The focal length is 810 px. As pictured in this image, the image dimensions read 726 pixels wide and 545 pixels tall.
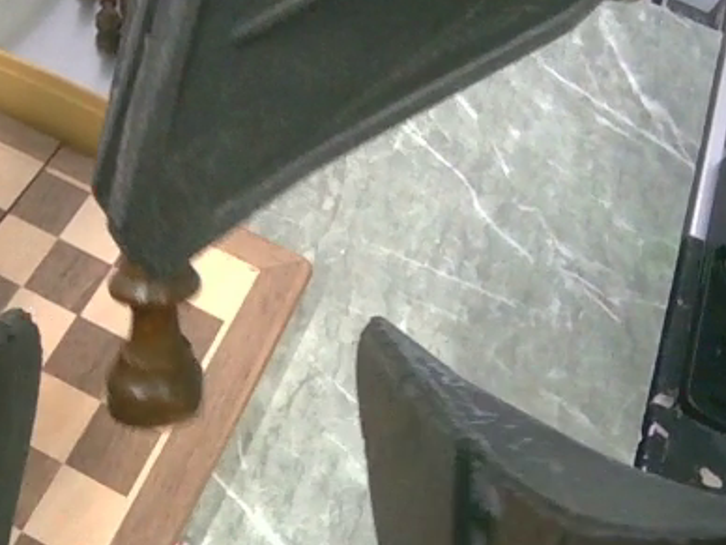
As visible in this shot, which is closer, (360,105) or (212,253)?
(360,105)

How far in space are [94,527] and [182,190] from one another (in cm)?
24.1

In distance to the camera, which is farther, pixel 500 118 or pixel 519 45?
pixel 500 118

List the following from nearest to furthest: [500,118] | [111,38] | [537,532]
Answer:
[537,532], [111,38], [500,118]

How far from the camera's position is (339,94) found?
124mm

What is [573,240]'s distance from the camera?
0.490m

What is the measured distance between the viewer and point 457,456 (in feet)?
0.291

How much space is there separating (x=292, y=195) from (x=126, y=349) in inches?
12.83

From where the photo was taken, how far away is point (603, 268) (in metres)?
0.485

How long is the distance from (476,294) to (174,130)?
352 millimetres

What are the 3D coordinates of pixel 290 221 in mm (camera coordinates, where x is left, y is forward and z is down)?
(41, 443, -28)

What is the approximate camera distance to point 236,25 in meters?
0.111

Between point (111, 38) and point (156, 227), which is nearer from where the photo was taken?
point (156, 227)

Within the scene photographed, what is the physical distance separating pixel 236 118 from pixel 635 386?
377 millimetres

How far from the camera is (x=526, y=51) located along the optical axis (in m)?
0.128

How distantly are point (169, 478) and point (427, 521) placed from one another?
0.254m

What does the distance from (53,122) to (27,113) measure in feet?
0.054

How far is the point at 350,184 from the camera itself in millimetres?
467

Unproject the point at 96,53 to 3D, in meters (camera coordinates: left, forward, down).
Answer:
(0.161, 0.464, -0.132)

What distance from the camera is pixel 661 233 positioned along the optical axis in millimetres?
511

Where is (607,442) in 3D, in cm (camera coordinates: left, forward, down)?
(-11.8, 42.8, 8.3)

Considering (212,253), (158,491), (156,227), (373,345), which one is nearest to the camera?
(156,227)

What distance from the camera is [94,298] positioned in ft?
1.184
